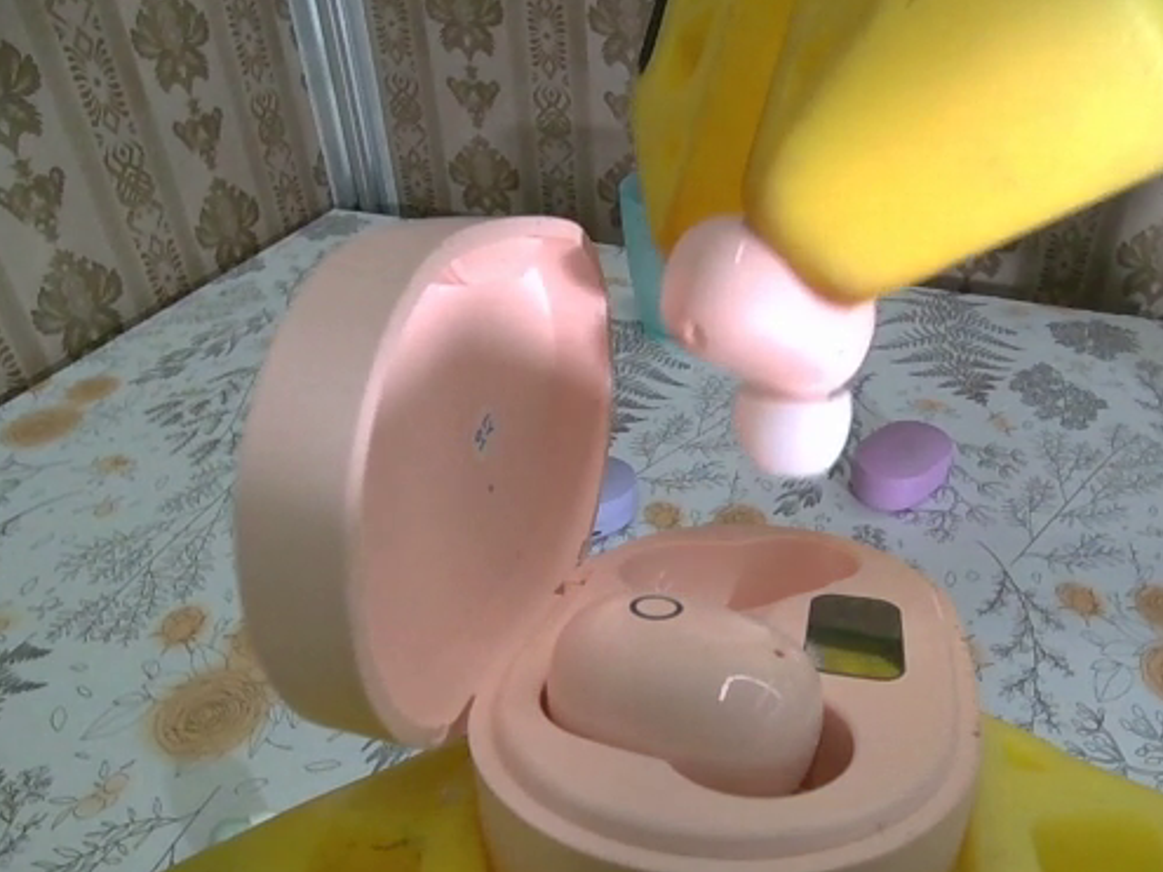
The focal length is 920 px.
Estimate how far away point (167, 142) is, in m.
0.637
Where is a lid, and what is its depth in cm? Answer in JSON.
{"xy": [417, 497], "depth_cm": 7.4}
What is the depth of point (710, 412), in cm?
54.4
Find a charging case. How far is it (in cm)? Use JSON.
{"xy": [713, 800], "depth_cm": 5.7}
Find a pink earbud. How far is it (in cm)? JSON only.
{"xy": [771, 341], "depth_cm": 8.1}
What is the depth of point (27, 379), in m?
0.565
